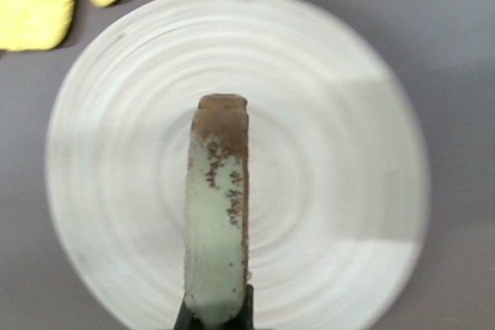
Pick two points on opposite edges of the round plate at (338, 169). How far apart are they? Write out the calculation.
Real size: about 30.3 cm
Edge pixels: (48, 142), (427, 189)
Size in pixels = sqrt((427 - 48)^2 + (189 - 142)^2) = 382 px
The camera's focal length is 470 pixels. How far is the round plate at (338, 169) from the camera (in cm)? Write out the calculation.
Distance from the camera = focal length * real size / size in pixels = 470 * 30.3 / 382 = 37.3 cm
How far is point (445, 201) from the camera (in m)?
0.36
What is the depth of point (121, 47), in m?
0.36
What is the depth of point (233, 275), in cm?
12.6
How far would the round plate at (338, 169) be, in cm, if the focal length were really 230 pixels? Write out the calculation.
Distance from the camera = focal length * real size / size in pixels = 230 * 30.3 / 382 = 18.2 cm
